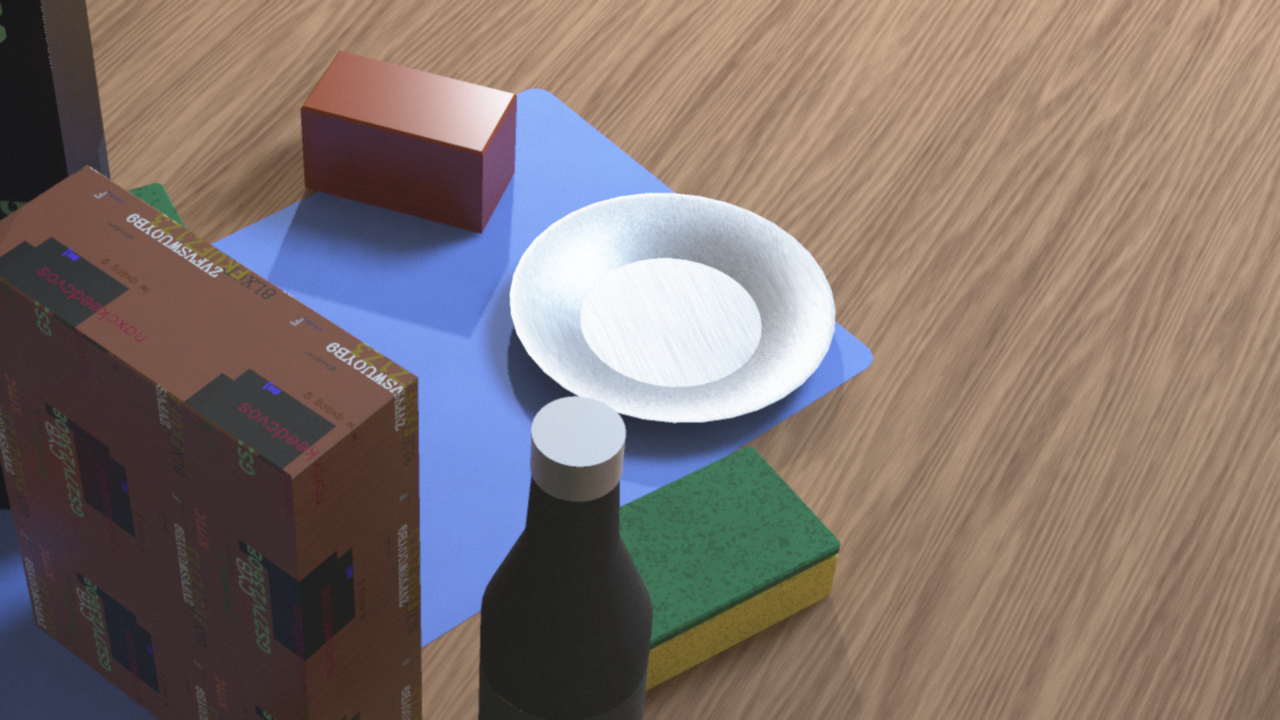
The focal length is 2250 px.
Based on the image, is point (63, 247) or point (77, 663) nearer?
point (63, 247)

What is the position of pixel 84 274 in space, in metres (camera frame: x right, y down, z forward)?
(-0.191, -0.029, 0.773)

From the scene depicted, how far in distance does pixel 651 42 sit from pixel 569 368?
26.6 cm

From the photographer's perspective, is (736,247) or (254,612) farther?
(736,247)

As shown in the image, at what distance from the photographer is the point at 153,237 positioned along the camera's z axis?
78.8 cm

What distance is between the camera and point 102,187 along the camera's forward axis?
2.638 feet

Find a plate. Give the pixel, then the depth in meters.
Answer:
[672,307], 1.081 meters

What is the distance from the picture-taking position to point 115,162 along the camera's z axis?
44.67 inches

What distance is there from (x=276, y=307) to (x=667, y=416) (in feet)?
0.934

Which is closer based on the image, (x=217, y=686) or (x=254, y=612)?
(x=254, y=612)

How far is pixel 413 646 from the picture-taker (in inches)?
33.51

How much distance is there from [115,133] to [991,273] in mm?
450

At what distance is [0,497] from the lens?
38.07 inches

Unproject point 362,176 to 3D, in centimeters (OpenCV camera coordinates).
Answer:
(-13.7, -9.1, 111.0)

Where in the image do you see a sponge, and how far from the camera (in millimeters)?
(724, 558), 935 millimeters

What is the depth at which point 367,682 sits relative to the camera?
32.83 inches

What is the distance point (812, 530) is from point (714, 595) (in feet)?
0.184

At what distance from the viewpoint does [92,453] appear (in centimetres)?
80.1

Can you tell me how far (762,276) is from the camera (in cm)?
109.3
